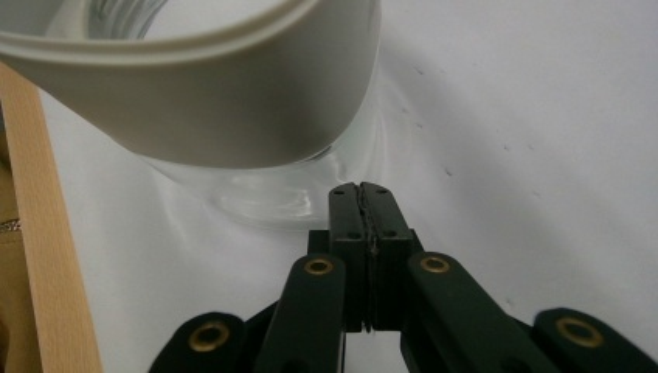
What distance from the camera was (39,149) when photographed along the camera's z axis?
0.185 metres

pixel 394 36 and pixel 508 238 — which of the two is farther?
pixel 394 36

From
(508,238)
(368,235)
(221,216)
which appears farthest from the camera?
(221,216)

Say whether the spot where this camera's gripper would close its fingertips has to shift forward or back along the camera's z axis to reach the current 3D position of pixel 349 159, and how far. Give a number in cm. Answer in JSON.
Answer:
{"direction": "forward", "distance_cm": 3.4}

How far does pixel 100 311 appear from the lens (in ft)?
0.474

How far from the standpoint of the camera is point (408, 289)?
0.071m

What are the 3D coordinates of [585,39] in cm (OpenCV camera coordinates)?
(12.1, -6.9, 15.7)

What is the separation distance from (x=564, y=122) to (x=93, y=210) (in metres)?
0.220

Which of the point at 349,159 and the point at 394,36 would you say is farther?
the point at 394,36

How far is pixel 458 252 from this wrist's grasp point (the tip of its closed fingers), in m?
0.050

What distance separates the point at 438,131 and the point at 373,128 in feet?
0.095

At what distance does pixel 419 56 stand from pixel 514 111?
0.168ft

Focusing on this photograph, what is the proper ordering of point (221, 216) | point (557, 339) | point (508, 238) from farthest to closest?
point (221, 216), point (508, 238), point (557, 339)

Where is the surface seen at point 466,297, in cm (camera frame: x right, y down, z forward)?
(2.5, 2.0, 6.1)

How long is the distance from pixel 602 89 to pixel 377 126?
100 millimetres

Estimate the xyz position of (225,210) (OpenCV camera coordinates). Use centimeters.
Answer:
(-4.6, 1.0, 15.2)

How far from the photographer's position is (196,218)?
15.3 centimetres

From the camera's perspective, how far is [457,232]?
0.441 ft

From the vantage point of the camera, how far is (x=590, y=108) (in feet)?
0.477

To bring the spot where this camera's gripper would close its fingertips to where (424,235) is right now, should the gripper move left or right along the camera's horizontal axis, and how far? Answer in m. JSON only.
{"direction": "right", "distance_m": 0.030}

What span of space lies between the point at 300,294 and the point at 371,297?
2.3cm

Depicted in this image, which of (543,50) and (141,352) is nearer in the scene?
(141,352)

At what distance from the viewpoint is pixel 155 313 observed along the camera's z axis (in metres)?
0.141

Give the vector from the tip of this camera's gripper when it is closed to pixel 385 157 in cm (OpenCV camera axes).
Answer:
(1.7, -2.1, 3.7)

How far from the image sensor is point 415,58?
0.544ft

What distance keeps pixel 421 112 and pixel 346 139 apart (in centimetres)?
3.7

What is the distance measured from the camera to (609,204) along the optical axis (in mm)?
131
